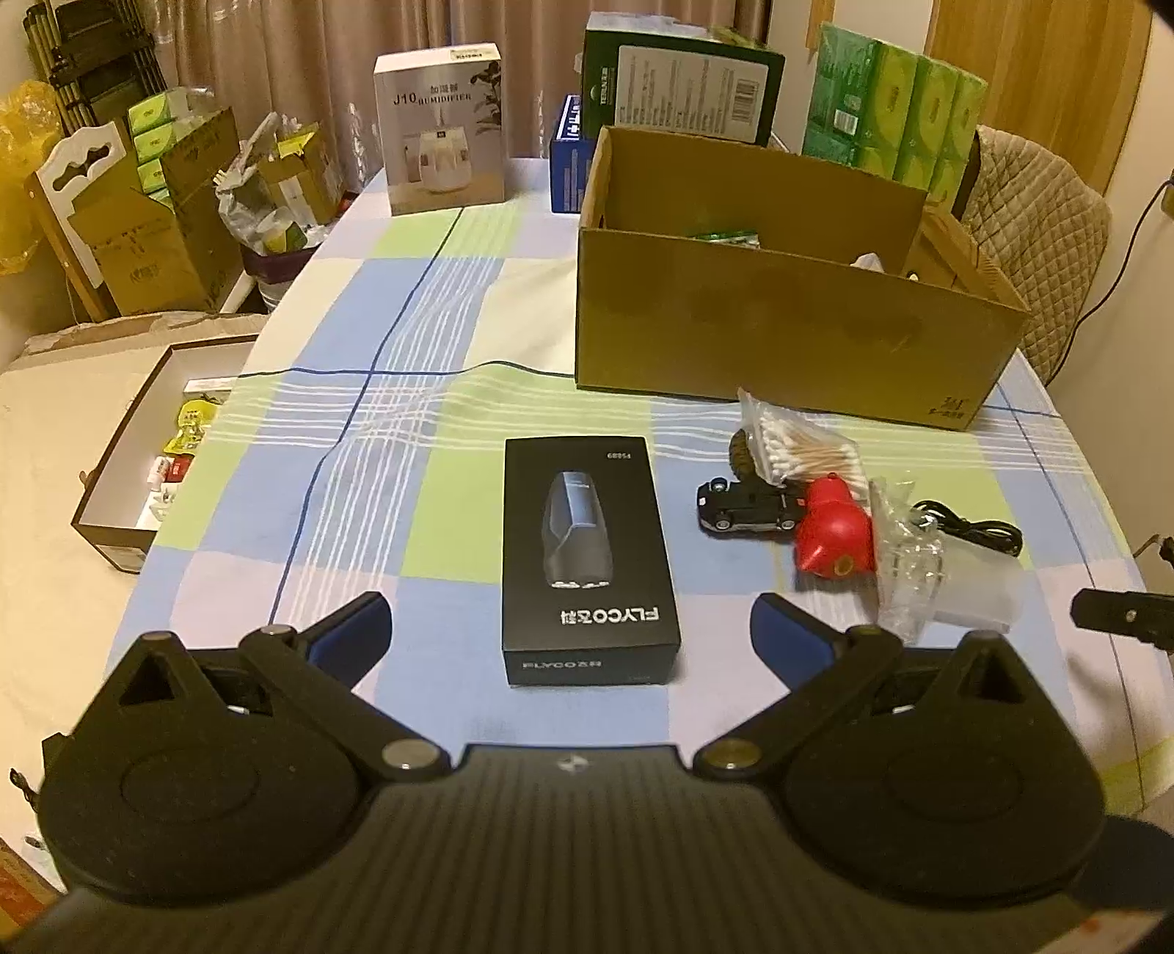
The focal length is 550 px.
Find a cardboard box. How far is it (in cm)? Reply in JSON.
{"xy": [784, 323], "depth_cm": 32.6}
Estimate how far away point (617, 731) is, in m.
0.243
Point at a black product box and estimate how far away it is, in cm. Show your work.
Location: (588, 610)
Endpoints: (502, 561), (667, 561)
Apparent size = 667 − 502 = 165 px
Physical size ≈ 7.8 cm
Depth = focal length × physical size ÷ apparent size = 550 × 7.8 ÷ 165 = 26.0 cm
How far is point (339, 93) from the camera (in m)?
1.230
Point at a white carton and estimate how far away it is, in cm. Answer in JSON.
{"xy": [438, 100], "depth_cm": 46.6}
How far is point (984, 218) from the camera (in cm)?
60.8
